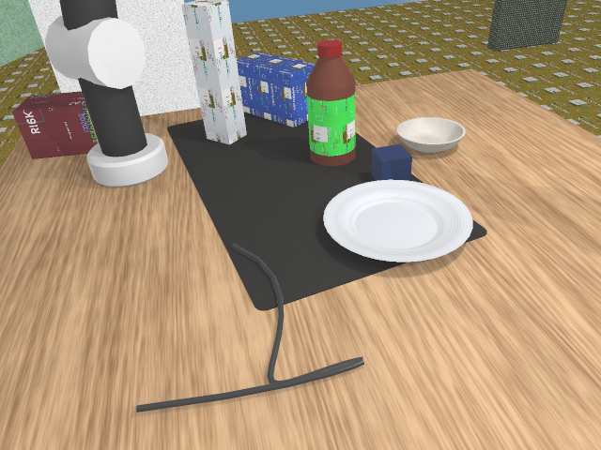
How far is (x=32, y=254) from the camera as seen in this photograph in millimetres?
509

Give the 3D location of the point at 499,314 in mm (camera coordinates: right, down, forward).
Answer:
(165, 75, 397)

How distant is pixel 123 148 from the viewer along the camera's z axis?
0.608 meters

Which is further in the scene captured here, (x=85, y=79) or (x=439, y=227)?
(x=85, y=79)

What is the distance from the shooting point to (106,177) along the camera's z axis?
1.997 ft

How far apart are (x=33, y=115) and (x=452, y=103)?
2.080ft

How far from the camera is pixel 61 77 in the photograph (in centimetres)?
172.3

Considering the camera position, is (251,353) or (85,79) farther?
(85,79)

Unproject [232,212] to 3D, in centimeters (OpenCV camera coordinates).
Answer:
(-7.8, -1.5, 55.0)

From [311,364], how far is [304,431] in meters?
0.056

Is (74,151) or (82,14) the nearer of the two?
(82,14)

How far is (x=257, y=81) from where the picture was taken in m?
0.746

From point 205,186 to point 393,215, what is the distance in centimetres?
24.2

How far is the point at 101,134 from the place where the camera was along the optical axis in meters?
0.599

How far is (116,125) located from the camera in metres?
0.590

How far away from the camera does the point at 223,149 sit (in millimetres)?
690

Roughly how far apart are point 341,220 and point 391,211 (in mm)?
61
